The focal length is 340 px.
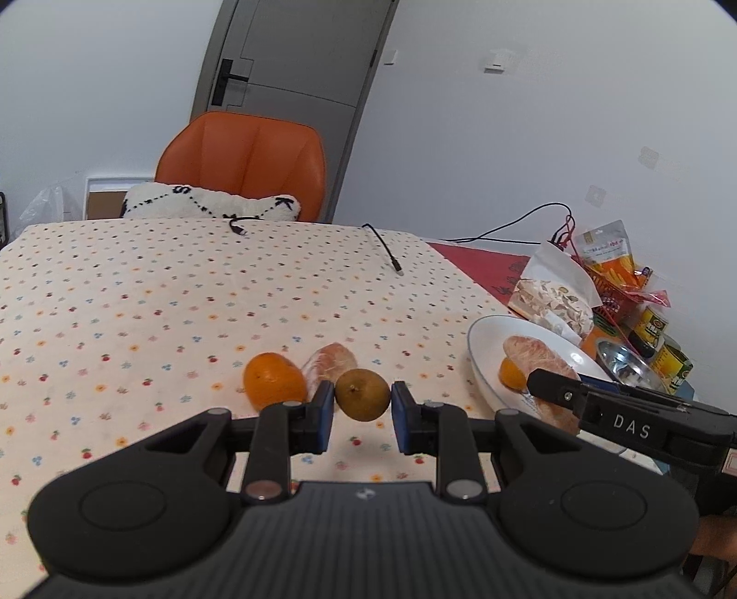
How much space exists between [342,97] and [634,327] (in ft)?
5.488

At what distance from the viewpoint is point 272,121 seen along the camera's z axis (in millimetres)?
861

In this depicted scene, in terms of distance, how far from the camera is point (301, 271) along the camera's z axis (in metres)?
0.414

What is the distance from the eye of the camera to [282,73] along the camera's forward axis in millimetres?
1347

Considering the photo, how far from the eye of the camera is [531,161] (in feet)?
2.983

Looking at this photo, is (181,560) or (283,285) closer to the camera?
(181,560)

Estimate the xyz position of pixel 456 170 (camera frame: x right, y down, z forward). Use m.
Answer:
(0.340, -0.512, 1.172)

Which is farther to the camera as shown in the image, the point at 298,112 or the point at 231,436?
the point at 298,112

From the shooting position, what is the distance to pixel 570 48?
0.693m

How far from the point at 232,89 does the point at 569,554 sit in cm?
175.6

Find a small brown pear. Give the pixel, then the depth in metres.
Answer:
(362, 400), 0.147 metres

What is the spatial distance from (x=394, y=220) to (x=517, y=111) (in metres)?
0.732

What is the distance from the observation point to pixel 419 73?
4.184 ft

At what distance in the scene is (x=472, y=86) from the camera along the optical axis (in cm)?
105.4

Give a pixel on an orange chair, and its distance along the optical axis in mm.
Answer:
(244, 164), 856 mm

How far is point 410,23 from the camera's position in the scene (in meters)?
1.279

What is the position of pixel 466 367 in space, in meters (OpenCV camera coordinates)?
(0.103, 0.060, 0.334)

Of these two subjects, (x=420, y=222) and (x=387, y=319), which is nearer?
(x=387, y=319)

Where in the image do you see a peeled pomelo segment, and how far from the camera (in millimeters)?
(328, 365), 250 millimeters

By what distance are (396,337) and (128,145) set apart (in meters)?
1.600
